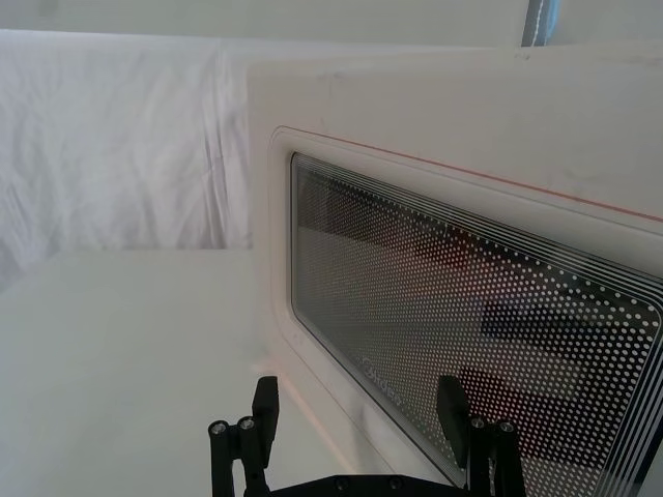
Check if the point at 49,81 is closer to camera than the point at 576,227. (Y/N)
N.
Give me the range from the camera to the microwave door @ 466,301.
18.0 cm.
